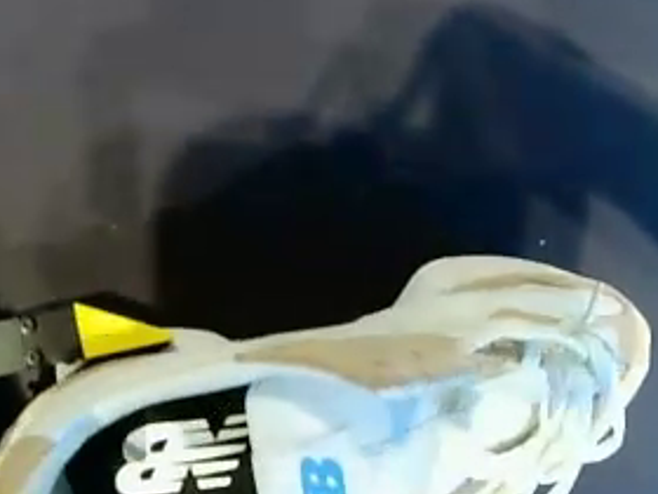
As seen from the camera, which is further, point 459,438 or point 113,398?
point 459,438

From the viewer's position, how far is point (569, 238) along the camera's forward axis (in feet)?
0.83

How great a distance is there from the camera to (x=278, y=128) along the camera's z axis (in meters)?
0.22

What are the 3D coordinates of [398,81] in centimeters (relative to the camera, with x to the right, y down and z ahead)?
(3.5, -8.1, 23.0)

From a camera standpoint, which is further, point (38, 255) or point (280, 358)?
point (38, 255)

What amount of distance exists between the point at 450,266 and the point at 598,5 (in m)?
0.22

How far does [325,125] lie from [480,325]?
0.12m

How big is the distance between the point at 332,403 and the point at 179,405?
0.221 feet

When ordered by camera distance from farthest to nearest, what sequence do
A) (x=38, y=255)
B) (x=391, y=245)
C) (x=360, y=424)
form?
(x=391, y=245)
(x=38, y=255)
(x=360, y=424)

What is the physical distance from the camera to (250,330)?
0.704ft

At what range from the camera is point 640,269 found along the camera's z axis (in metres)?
0.27

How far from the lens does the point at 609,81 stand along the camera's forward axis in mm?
264

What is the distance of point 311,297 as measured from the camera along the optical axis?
0.22m

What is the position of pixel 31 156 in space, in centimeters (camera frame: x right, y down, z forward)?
(-12.9, -4.7, 19.1)

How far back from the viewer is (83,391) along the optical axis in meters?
0.12

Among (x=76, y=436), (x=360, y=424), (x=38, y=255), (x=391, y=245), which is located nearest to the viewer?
(x=76, y=436)

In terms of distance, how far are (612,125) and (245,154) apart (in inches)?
8.61

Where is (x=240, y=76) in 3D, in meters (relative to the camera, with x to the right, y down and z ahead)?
(-0.037, -0.078, 0.213)

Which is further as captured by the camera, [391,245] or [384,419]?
[391,245]

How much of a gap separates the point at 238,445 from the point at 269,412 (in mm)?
55

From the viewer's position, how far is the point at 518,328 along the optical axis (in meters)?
0.14

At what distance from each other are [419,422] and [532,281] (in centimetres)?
9.5

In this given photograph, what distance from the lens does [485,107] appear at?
0.792 feet
